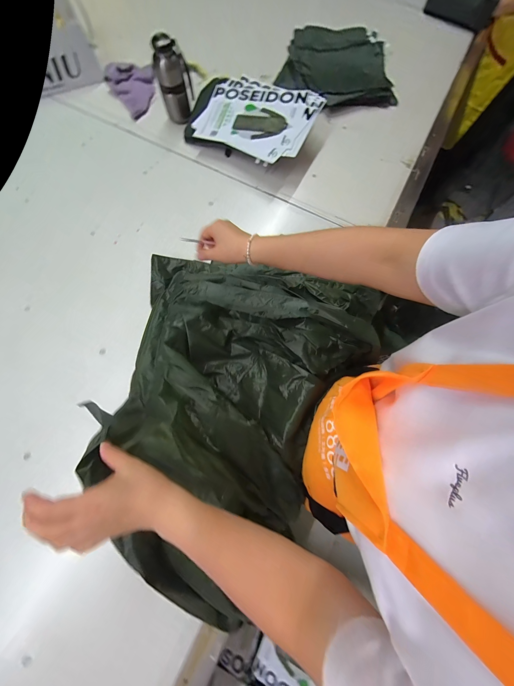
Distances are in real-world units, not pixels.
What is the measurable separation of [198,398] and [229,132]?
720mm

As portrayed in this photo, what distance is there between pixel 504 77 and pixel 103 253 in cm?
187.0

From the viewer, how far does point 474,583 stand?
0.417ft

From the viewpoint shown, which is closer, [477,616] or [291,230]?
[477,616]

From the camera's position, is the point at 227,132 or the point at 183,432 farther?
the point at 227,132

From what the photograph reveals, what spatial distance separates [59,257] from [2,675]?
2.647 ft

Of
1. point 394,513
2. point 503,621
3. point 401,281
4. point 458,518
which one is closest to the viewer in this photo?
point 503,621

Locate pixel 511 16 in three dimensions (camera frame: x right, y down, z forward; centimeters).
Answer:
(102.0, -130.9, 93.1)

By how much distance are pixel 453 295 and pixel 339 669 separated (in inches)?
12.95

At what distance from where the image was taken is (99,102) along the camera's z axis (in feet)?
2.353

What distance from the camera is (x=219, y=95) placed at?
68.1 centimetres

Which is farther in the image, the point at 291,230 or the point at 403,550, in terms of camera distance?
the point at 291,230

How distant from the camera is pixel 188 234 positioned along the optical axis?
63.9 centimetres

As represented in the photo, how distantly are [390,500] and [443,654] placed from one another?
7.7cm

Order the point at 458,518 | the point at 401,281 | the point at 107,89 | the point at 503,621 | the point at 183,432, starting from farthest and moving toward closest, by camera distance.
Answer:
the point at 107,89 > the point at 183,432 > the point at 401,281 > the point at 458,518 > the point at 503,621

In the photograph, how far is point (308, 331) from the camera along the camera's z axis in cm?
48.2

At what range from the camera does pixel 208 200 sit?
659mm

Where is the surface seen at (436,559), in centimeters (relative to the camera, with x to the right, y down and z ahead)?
(11.4, 13.7, 14.7)

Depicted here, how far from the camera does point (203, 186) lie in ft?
2.191

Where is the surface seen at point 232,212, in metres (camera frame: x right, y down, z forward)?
(-0.070, -0.366, 0.654)

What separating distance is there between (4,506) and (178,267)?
594 millimetres

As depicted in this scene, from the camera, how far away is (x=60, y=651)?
411 mm

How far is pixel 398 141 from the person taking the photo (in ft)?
2.876
